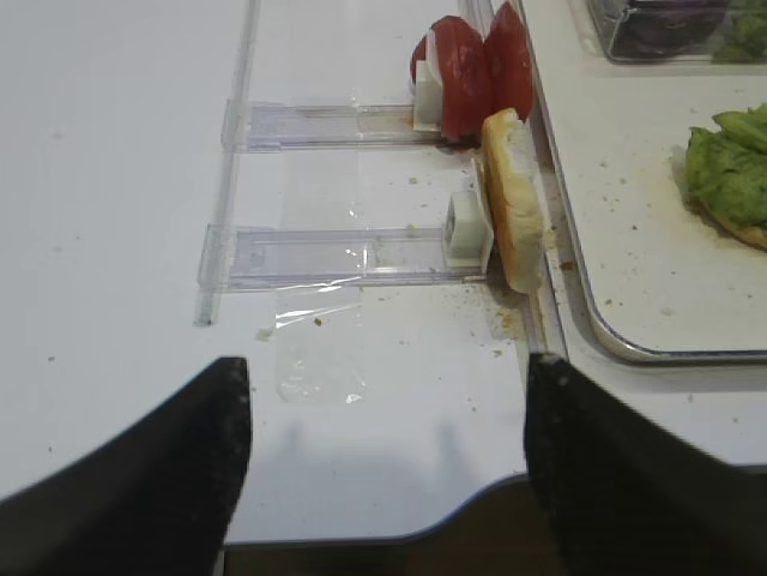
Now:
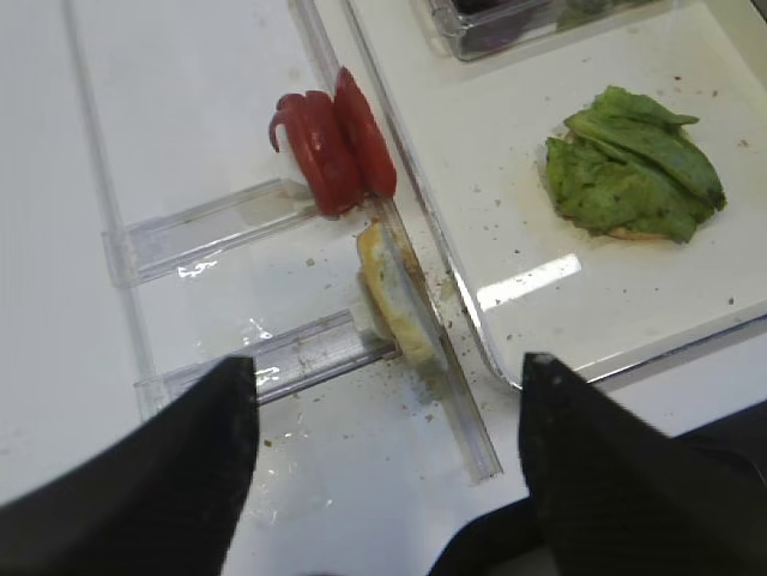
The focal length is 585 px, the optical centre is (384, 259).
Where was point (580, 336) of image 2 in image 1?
[690, 324]
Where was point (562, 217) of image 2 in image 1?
[690, 212]
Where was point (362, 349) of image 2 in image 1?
[443, 268]
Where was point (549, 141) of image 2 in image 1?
[693, 129]
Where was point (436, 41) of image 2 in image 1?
[589, 42]
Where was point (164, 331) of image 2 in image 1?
[251, 196]
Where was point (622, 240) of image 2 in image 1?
[753, 248]
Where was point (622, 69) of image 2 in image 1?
out of view
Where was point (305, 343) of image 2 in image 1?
[385, 246]
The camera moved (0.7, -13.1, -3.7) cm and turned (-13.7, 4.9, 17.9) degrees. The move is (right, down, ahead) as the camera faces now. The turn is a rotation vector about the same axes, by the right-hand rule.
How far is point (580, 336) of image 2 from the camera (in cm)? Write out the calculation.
Same point in image 1: (690, 324)
Lens distortion: small
With the camera's turn undone = (690, 324) rotated by (13.7, -4.9, -17.9) degrees = (618, 98)
Shift in y = 98 - 336 = -238 px
Pixels from centre = 98 - 259 = -161 px
Depth = (focal length * move down - pixels from centre * move ahead) / shift = (585 * (-13.1) - (-161) * (-3.7)) / (-238) = (-7663.5 - 595.7) / (-238) = -8259.2 / (-238) = 34.7 cm
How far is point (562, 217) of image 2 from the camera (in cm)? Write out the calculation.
Same point in image 1: (690, 212)
Lens distortion: small
With the camera's turn undone = (690, 212) rotated by (13.7, -4.9, -17.9) degrees = (596, -16)
Shift in y = -16 - 217 = -233 px
Pixels from centre = -16 - 259 = -275 px
Depth = (focal length * move down - pixels from centre * move ahead) / shift = (585 * (-13.1) - (-275) * (-3.7)) / (-233) = (-7663.5 - 1017.5) / (-233) = -8681 / (-233) = 37.3 cm
